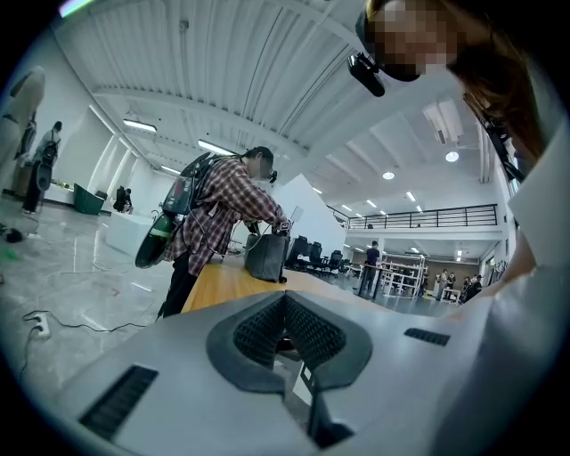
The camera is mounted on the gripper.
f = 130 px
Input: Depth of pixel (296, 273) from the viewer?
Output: Roughly 1.21 m
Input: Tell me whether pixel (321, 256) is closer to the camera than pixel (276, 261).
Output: No
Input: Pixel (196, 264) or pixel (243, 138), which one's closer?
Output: Pixel (196, 264)
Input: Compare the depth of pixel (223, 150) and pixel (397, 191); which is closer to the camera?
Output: Pixel (223, 150)
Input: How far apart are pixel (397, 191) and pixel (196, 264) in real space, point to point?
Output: Roughly 5.13 m
